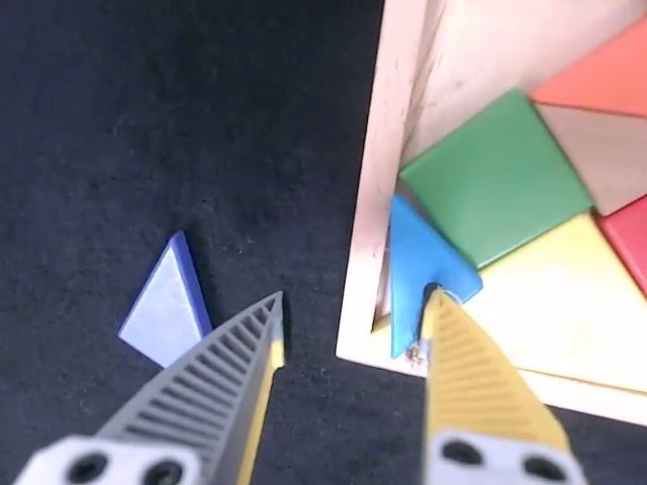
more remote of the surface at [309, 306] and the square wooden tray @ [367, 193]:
surface at [309, 306]
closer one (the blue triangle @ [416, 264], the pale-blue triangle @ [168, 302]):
blue triangle
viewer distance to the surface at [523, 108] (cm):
11.3
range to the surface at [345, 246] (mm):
143
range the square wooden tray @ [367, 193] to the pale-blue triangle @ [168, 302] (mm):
76
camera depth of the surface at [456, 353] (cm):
10.4
